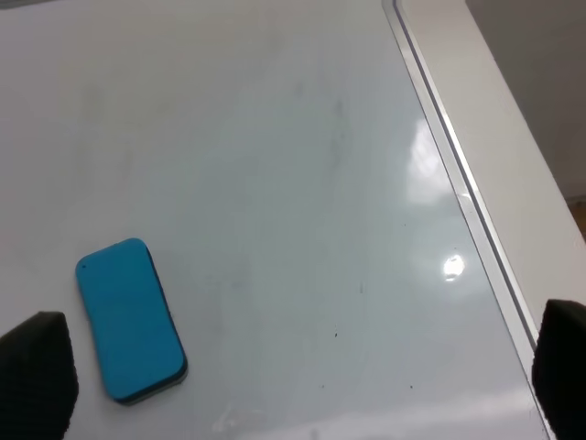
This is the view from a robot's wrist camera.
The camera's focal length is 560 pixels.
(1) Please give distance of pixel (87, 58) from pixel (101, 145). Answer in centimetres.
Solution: I'd say 13.1 cm.
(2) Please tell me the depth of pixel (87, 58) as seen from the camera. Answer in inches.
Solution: Somewhere near 22.5 in.
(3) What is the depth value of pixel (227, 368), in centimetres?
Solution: Roughly 36.3 cm from the viewpoint.
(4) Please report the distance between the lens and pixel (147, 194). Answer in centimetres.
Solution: Close to 45.6 cm.
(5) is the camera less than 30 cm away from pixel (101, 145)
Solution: no
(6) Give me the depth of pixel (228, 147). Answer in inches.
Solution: About 19.1 in.
